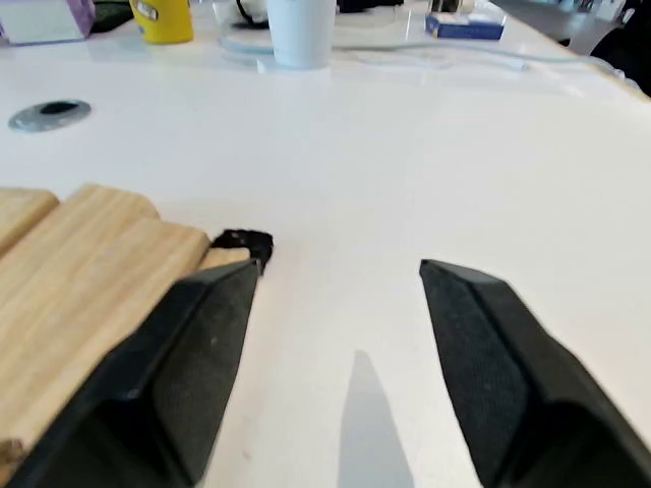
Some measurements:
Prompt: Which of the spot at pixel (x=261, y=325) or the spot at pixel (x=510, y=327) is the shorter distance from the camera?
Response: Pretty sure it's the spot at pixel (x=510, y=327).

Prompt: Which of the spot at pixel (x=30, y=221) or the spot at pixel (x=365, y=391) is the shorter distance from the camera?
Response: Pretty sure it's the spot at pixel (x=365, y=391).

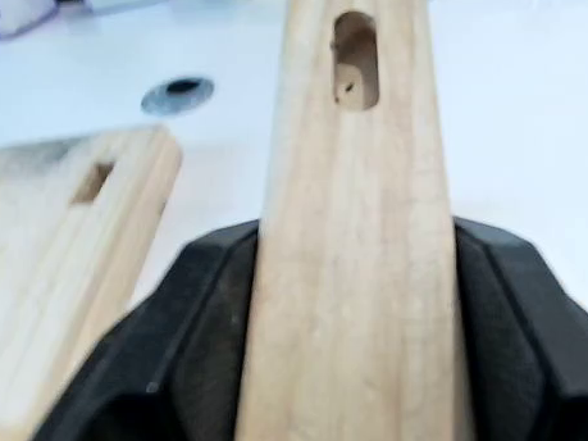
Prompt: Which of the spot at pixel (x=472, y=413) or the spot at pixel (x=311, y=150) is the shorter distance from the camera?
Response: Pretty sure it's the spot at pixel (x=472, y=413).

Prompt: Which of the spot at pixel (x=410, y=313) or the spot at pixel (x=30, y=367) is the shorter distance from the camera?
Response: Pretty sure it's the spot at pixel (x=410, y=313).

